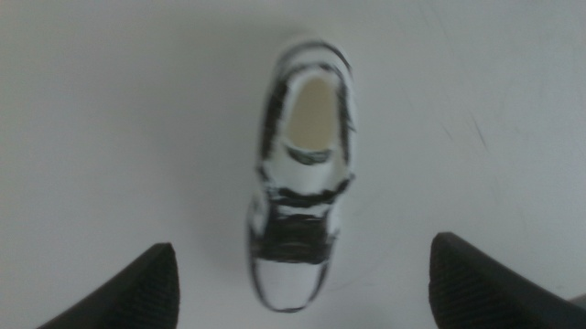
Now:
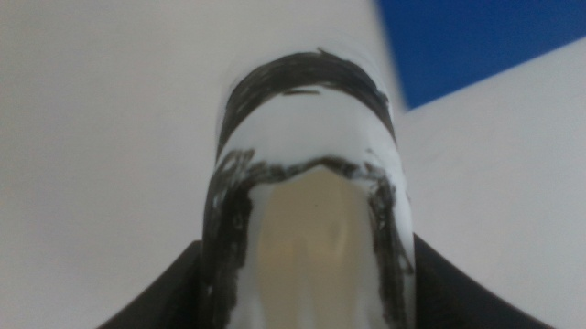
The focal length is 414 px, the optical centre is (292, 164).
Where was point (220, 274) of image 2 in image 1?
on the gripper
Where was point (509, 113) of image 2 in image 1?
out of view
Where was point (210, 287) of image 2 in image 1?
on the gripper
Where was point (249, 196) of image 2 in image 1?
moved
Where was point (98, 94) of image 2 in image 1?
out of view
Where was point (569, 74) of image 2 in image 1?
out of view
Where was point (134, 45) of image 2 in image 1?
out of view
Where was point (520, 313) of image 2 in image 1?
on the gripper
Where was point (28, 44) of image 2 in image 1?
out of view
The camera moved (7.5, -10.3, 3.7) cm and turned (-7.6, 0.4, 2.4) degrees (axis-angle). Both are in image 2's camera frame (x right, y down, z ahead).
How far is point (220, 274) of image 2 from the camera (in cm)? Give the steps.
Same point in image 1: it moves with the camera, so can't triangulate
Depth ≈ 9.0 cm
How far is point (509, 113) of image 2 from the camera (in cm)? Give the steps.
Same point in image 1: out of view, so can't triangulate
Depth ≈ 18.8 cm
